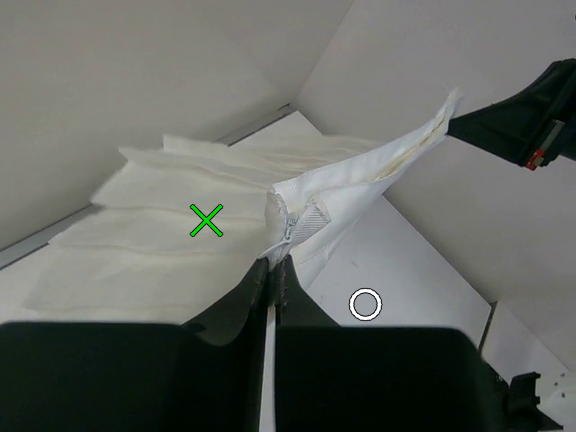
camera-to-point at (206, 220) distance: 24.6 inches
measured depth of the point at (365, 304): 27.9 inches
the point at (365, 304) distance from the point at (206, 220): 13.9 inches
